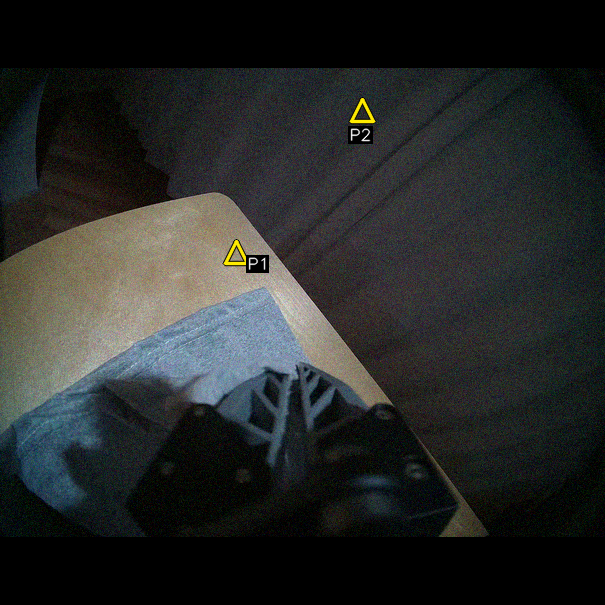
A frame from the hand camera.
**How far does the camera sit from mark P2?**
approx. 0.545 m

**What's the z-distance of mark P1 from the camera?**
approx. 0.228 m

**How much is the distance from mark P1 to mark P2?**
approx. 0.606 m

